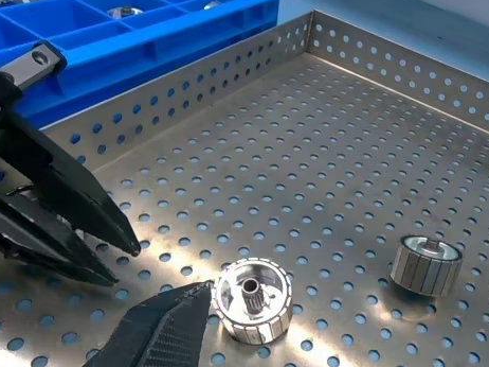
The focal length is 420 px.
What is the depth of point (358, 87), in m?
0.420
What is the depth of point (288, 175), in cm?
30.5
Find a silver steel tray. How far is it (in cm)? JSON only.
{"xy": [315, 142], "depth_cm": 34.0}
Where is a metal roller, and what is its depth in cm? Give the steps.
Position in the image: (427, 266)
Edges: (396, 257), (457, 275)
Span in pixels = √((457 − 396)² + (275 − 257)²) = 64 px
True span ≈ 3.4 cm
Distance = focal length × true span ÷ span in pixels = 420 × 3.4 ÷ 64 = 22.3 cm
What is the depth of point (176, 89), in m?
0.304
